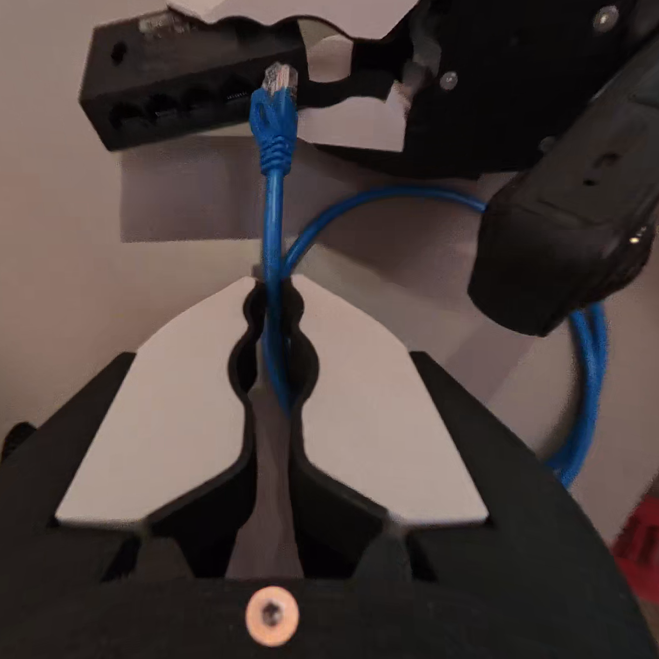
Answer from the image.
what depth is the spot at pixel (418, 219) at
1: 21 in 2: 32 in 3: 14 in 4: 9 in
Answer:
4
Going by depth from the camera, is the spot at pixel (582, 458) the nearer one relative to the spot at pixel (512, 615)?
1: No 2: Yes
Answer:
1
Please tell me the depth of the spot at pixel (269, 482) as seen from the camera.
1: 8 in 2: 5 in 3: 3 in 4: 2 in
Answer:
1
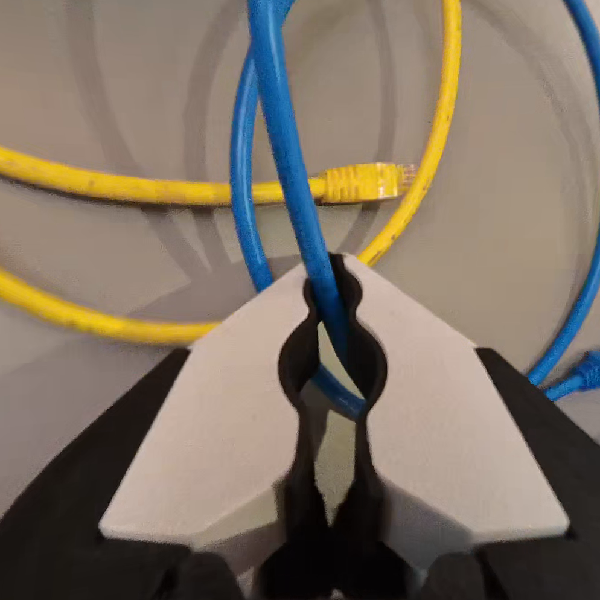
what depth is the spot at pixel (168, 74) at
1: 3 in 2: 6 in
Answer:
2
Going by depth from the camera, is the spot at pixel (378, 62) the nearer one relative to the spot at pixel (180, 453)?
1: No 2: Yes
Answer:
1
Please tell me the depth of the free yellow plug @ (364, 178) as seen from the camera.
1: 2 in 2: 4 in 3: 6 in 4: 3 in
Answer:
3
